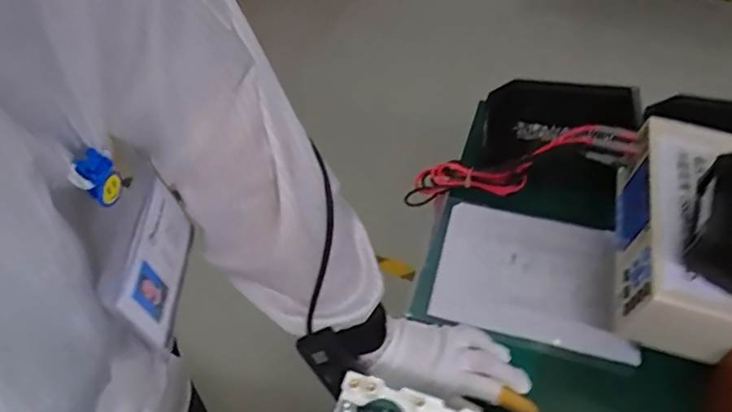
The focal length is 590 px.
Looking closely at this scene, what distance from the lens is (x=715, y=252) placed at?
46.1 cm

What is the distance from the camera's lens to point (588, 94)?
709mm

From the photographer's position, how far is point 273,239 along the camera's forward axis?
40.0 centimetres

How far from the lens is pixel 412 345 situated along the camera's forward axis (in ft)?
1.81

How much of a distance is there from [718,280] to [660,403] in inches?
5.20

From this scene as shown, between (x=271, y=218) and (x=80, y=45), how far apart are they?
6.65 inches

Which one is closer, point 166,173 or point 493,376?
point 166,173

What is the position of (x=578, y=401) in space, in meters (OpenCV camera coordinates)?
(0.199, 0.182, 0.548)

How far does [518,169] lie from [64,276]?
0.49 m

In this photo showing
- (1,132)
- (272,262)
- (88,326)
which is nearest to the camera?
(1,132)

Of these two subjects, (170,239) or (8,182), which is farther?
(170,239)

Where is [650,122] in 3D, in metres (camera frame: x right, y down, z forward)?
(0.287, -0.084, 0.590)

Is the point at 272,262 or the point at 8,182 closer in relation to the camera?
the point at 8,182

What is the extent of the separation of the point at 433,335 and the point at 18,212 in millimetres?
400

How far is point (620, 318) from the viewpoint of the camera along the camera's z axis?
1.774 ft

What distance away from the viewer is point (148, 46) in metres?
0.28

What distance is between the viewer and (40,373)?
31.1 centimetres

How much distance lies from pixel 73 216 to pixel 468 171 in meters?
0.48

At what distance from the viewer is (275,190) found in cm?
38.7

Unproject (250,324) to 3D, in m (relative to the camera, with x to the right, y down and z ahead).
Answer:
(-0.282, 0.288, 1.423)

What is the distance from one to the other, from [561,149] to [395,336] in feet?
0.87

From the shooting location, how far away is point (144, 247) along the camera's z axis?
0.34 m

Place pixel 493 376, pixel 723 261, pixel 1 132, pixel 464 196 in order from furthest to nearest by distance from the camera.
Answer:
pixel 464 196 → pixel 493 376 → pixel 723 261 → pixel 1 132
